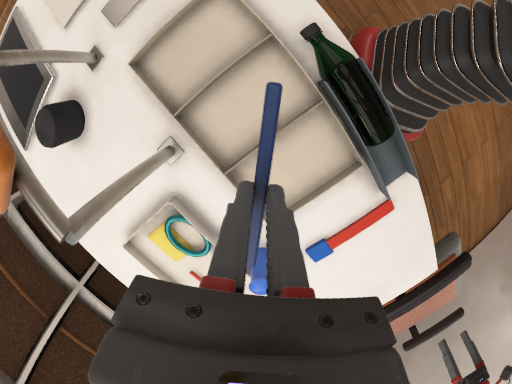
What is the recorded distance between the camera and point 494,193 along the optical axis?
117.3 centimetres

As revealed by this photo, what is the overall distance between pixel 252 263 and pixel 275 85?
15.1cm

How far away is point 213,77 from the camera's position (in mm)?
338

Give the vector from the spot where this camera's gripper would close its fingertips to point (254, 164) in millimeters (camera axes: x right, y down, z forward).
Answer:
(-6, -52, 237)

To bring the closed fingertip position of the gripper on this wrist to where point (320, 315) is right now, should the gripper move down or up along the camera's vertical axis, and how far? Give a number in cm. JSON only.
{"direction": "down", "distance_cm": 3.5}

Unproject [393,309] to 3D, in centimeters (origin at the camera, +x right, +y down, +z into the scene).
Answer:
(53.5, 45.8, 65.1)

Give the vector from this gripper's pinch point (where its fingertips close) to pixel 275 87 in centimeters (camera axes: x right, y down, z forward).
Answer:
(1.0, -6.8, -3.7)

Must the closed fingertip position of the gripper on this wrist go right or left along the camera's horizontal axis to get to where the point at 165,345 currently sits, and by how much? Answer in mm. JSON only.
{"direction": "left", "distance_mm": 25}

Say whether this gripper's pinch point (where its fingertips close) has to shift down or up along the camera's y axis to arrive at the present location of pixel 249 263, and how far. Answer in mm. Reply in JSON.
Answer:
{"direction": "down", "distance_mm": 66}

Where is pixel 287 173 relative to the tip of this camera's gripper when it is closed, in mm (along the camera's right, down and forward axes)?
(56, -35, 242)

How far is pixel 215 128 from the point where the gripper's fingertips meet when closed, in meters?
0.251

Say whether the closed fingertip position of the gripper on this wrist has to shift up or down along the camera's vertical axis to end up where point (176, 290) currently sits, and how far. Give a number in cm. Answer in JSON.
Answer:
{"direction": "down", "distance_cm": 2.8}

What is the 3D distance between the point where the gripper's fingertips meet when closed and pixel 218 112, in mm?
252

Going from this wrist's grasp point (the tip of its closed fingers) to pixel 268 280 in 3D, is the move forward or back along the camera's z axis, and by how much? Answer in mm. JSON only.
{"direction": "back", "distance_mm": 76}

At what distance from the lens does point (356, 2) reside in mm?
758

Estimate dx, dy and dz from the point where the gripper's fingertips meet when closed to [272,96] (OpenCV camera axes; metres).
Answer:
(0.008, -0.063, -0.034)

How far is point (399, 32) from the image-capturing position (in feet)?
1.638

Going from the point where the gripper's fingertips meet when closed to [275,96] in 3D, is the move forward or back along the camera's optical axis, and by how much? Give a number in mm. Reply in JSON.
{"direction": "back", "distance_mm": 34}
